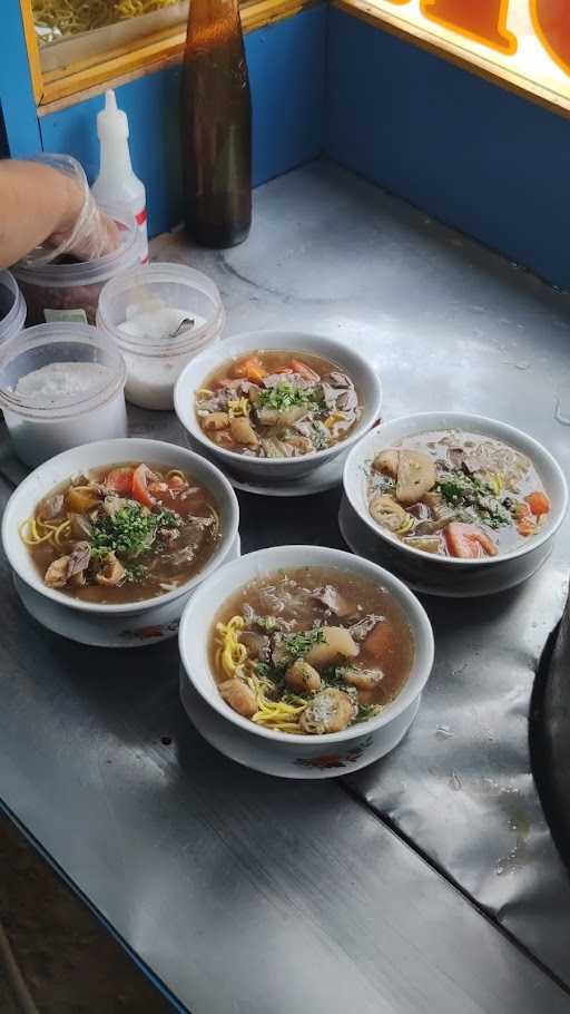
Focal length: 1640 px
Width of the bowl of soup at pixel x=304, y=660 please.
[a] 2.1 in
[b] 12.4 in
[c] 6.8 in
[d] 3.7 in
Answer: c
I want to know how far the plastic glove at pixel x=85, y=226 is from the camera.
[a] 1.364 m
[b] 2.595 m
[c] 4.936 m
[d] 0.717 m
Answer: a
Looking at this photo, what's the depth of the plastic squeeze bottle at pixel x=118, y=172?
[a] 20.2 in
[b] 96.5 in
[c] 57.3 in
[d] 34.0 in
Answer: c
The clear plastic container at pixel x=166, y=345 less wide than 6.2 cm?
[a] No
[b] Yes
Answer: a
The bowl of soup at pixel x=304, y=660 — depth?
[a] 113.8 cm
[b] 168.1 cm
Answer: a
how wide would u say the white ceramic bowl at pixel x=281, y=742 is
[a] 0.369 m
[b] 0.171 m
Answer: b
